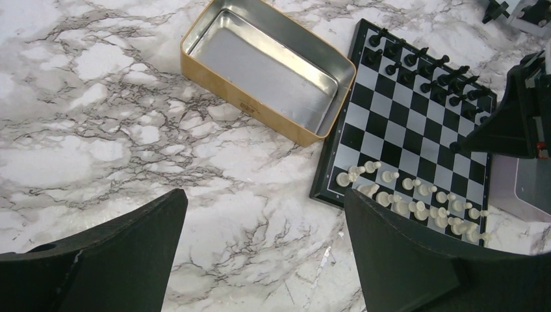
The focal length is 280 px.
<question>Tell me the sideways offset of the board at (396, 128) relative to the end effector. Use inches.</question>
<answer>right by 7.0 in</answer>
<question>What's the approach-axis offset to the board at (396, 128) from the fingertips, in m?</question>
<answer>0.209 m</answer>
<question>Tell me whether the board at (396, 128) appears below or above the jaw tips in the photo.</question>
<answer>above</answer>
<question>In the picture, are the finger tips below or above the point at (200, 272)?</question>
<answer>above</answer>
